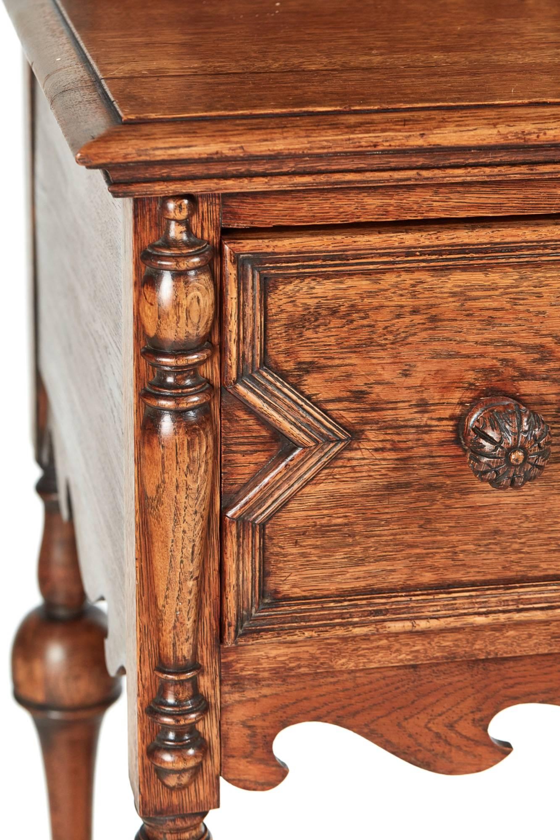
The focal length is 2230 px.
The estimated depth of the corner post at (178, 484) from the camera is 0.886 m.
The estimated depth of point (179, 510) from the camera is 0.891 m.
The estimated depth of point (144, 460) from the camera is 0.887 m.
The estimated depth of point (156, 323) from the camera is 0.863 m.
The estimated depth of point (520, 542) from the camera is 0.943 m.
